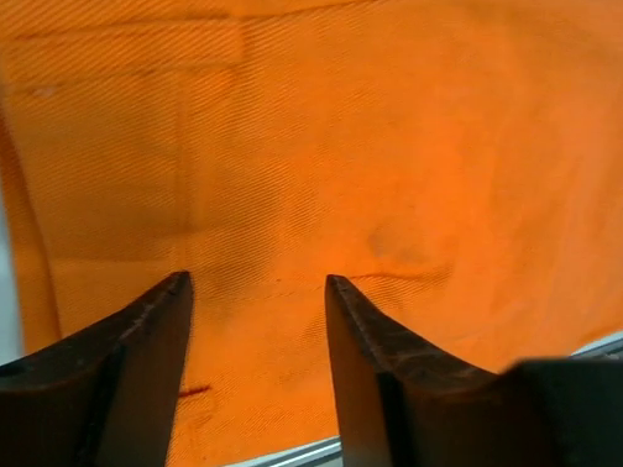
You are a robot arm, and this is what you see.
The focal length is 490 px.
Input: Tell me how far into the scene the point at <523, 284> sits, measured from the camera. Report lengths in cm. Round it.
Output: I'd estimate 29 centimetres.
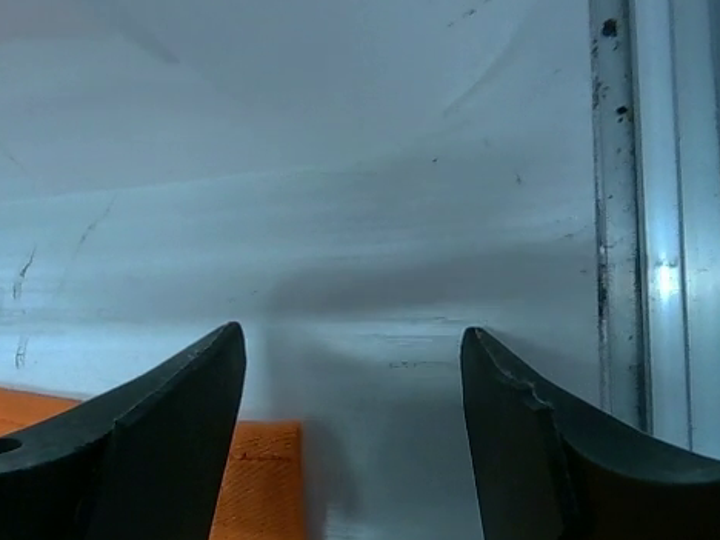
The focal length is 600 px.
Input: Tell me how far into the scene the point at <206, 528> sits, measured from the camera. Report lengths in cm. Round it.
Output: I'd estimate 12 centimetres.
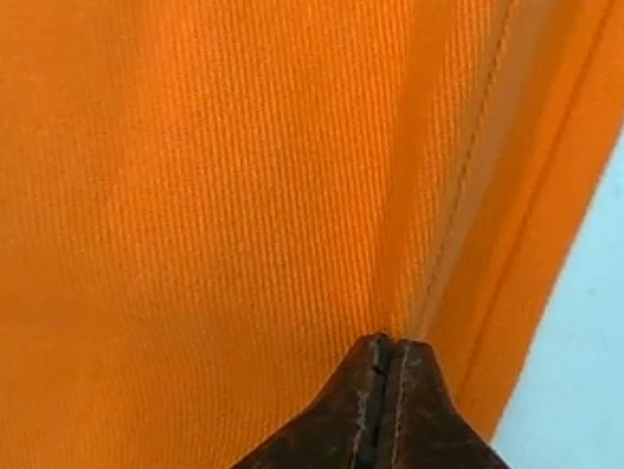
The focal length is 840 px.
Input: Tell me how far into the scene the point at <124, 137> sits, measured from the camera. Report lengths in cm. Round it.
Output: I'd estimate 18 centimetres.
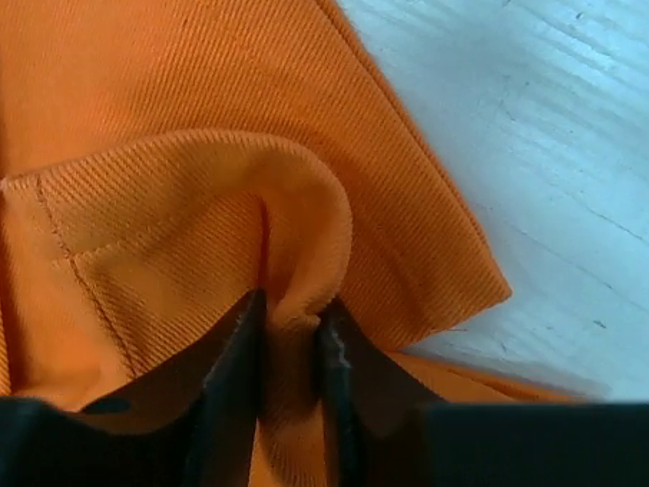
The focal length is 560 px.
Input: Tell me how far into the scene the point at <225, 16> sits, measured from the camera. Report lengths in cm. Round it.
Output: I'd estimate 14 centimetres.
